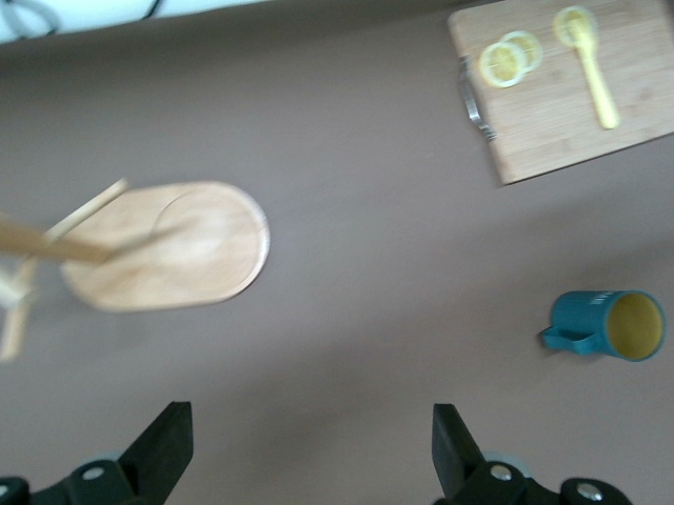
Is the fingertip distance to the cup located at (586,328) shorter than 81 cm?
a: No b: Yes
b: Yes
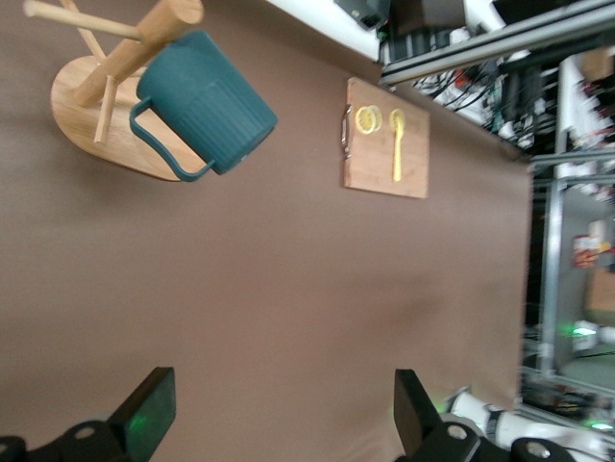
Is the fingertip distance to the handle located at (144,105) shorter than 20 cm?
a: Yes b: No
b: No
